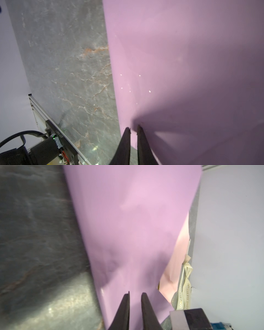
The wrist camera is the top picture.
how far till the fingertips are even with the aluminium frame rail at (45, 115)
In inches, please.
8.0
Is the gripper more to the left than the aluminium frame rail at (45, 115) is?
No
